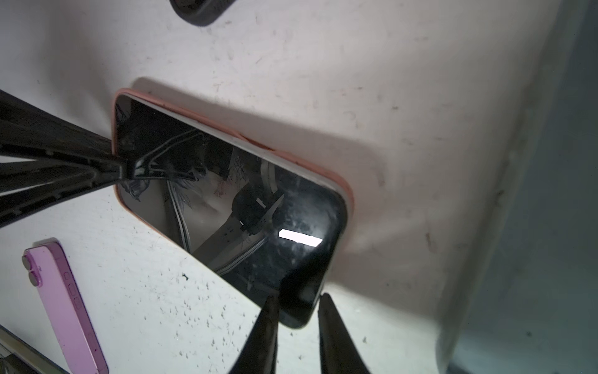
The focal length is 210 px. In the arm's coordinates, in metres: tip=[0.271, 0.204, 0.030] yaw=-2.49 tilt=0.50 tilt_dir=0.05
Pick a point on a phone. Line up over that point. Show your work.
Phone: pixel (252, 208)
Going straight down, the gripper lands at: (298, 299)
Error right in the image ≈ -0.022 m
Error up in the image ≈ 0.038 m
Image right, in the arm's axes = (cos(yaw), sin(yaw)) = (cos(-2.49), sin(-2.49)) = (-0.795, -0.606)
Image up, in the arm's axes = (-sin(yaw), cos(yaw)) = (0.606, -0.795)
Move = error right × image right + error up × image up = -0.022 × (-0.795, -0.606) + 0.038 × (0.606, -0.795) = (0.041, -0.017) m
Target = tip + move = (0.271, 0.204) + (0.041, -0.017) = (0.312, 0.187) m
Length of the move = √(0.041² + (-0.017)²) = 0.044 m
Lined up before moving (within 0.02 m)? 0.044 ≥ 0.02, so no
